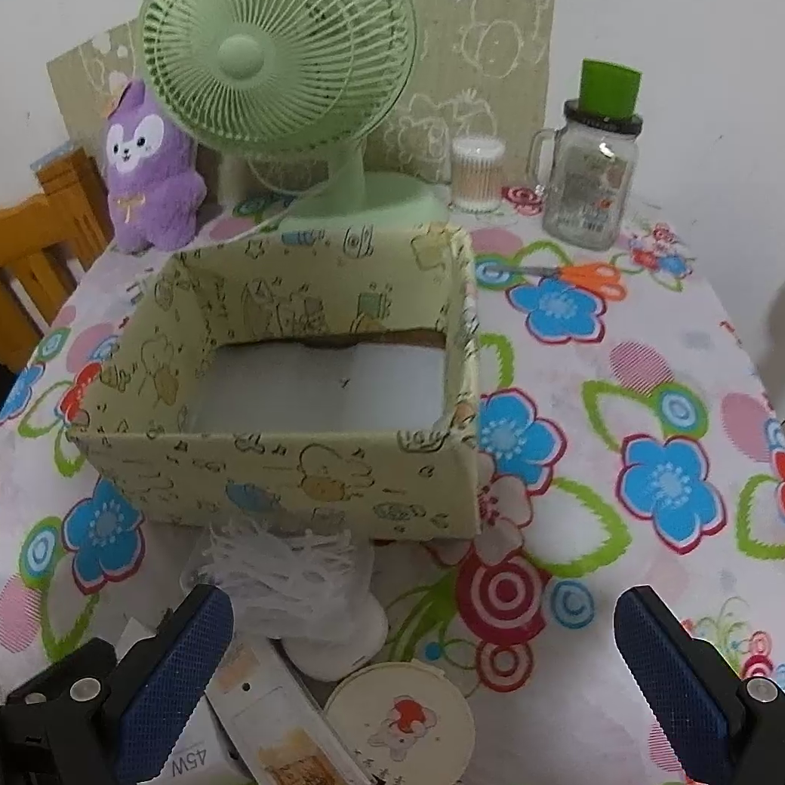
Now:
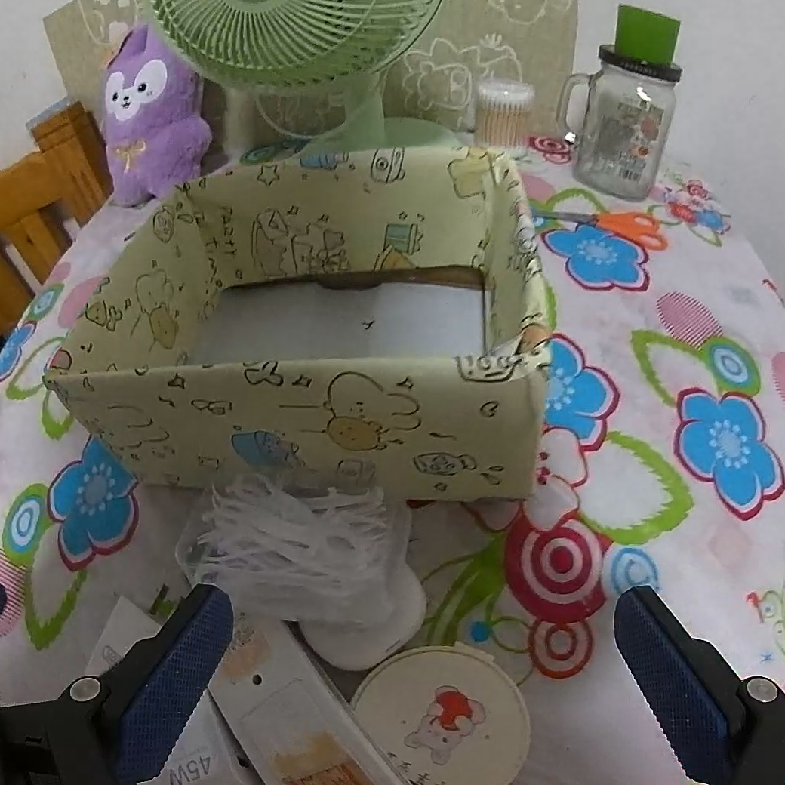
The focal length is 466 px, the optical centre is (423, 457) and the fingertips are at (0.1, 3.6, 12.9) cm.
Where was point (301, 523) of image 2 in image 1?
[282, 559]
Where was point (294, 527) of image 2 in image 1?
[277, 562]
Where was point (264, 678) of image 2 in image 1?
[252, 686]
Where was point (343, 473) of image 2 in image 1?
[318, 517]
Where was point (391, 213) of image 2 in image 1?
[362, 283]
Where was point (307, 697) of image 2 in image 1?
[287, 701]
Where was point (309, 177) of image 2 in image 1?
[290, 252]
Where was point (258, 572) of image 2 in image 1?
[247, 599]
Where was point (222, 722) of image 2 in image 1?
[216, 721]
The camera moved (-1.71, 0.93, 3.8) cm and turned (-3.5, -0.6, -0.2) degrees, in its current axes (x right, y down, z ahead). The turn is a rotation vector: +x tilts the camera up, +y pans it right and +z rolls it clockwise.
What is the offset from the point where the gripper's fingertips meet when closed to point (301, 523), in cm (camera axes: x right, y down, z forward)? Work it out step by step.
Same point in image 1: (282, 559)
Lens distortion: too large to triangulate
Estimated depth ~ 17.3 cm
Right of the camera ~ -4.7 cm
Down from the camera ~ 2.5 cm
Offset = (right, down, depth) - fingertips = (-4.7, 2.5, 17.3) - (0.1, 3.6, 12.9) = (-4.8, -1.1, 4.4) cm
If I closed now, would that point be between the fingertips? no
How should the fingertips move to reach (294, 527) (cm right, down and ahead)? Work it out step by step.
Same point in image 1: (277, 562)
Lens distortion: too large to triangulate
Estimated depth ~ 17.2 cm
Right of the camera ~ -4.9 cm
Down from the camera ~ 2.7 cm
Offset = (right, down, depth) - fingertips = (-4.9, 2.7, 17.2) - (0.1, 3.6, 12.9) = (-5.0, -0.9, 4.3) cm
If I closed now, would that point be between the fingertips? no
